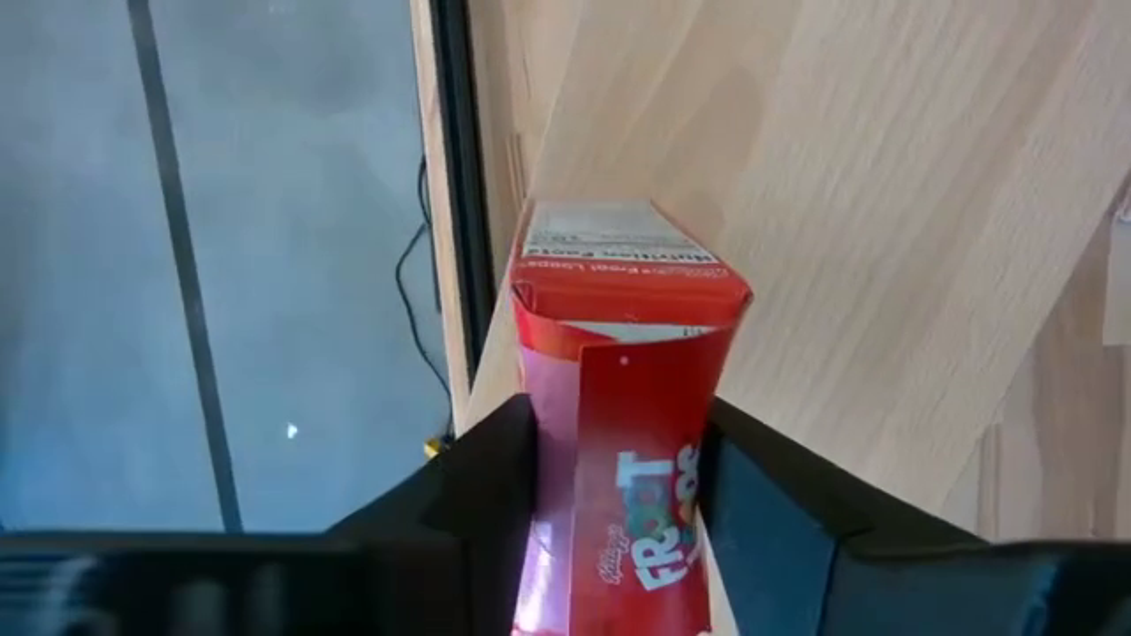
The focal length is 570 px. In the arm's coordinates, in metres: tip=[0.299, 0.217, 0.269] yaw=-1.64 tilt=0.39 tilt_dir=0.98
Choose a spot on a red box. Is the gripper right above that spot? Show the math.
Red box: at (622, 382)
Going straight down, the gripper lands at: (622, 423)
Error right in the image ≈ 0.007 m
Error up in the image ≈ 0.016 m
Image right, in the arm's axes = (cos(yaw), sin(yaw)) = (cos(-1.64), sin(-1.64)) = (-0.069, -0.998)
Image up, in the arm's axes = (-sin(yaw), cos(yaw)) = (0.998, -0.069)
Move = error right * image right + error up * image up = 0.007 * (-0.069, -0.998) + 0.016 * (0.998, -0.069) = (0.015, -0.008) m
Goal = tip + move = (0.299, 0.217) + (0.015, -0.008) = (0.314, 0.209) m
Length of the move = sqrt(0.015^2 + (-0.008)^2) = 0.017 m
Lined up (within 0.02 m)? 0.017 < 0.02, so yes
